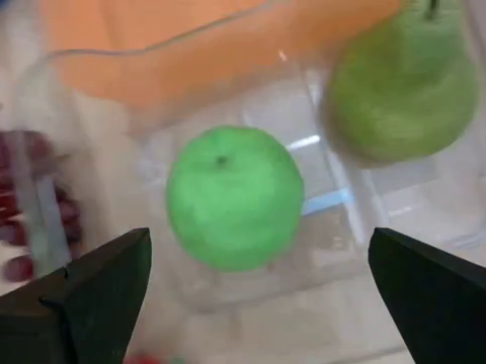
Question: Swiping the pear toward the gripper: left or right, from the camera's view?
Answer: left

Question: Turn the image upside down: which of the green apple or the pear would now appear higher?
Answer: the green apple

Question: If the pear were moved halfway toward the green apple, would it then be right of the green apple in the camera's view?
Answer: yes

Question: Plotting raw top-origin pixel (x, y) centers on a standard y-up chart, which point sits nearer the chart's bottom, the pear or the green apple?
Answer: the pear

